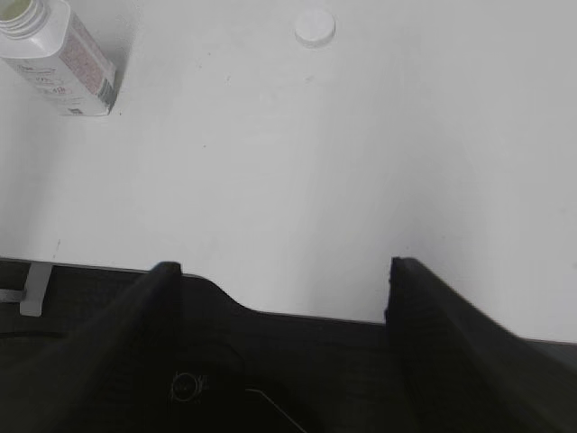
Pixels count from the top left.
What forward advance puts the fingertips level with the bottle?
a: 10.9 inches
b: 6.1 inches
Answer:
a
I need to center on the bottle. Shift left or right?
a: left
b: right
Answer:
a
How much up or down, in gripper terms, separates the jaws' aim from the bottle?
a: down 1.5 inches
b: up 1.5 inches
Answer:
b
